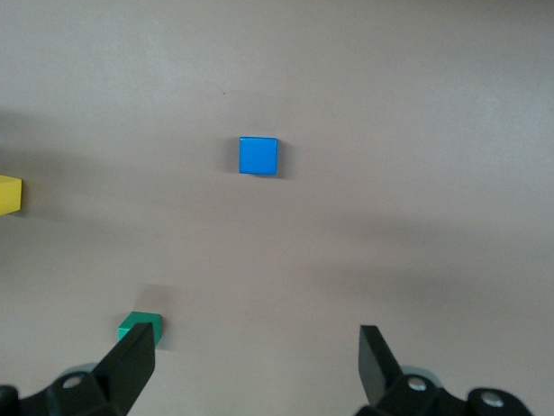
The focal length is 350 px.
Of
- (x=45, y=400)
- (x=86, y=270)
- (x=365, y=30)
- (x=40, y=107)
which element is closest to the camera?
(x=45, y=400)

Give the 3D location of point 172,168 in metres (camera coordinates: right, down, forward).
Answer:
(-0.158, -0.059, 0.529)

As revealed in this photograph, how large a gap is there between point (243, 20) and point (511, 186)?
1.530ft

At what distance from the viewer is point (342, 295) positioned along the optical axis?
568 mm

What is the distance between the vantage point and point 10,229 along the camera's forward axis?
556mm

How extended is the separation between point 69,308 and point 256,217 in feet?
1.156

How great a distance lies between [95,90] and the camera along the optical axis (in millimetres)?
507

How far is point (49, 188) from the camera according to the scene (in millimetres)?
540

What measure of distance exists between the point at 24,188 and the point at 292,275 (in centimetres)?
43.8

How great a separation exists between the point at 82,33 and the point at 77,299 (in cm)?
41.2

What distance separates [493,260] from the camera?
549 millimetres

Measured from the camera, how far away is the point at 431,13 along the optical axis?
1.552 feet

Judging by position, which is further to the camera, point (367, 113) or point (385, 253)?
point (385, 253)

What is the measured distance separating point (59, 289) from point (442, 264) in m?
0.626

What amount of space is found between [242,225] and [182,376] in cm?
29.6

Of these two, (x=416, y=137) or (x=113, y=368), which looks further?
(x=416, y=137)

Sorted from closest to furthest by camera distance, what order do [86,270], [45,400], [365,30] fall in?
[45,400] → [365,30] → [86,270]

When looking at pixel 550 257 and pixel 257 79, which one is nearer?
pixel 257 79

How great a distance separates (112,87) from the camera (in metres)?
0.505

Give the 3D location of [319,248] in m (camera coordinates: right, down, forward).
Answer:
(0.067, 0.063, 0.551)

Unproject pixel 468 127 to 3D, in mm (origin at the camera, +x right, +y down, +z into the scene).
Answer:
(283, -119, 505)

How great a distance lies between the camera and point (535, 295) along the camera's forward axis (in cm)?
56.0

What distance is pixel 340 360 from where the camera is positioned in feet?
1.948
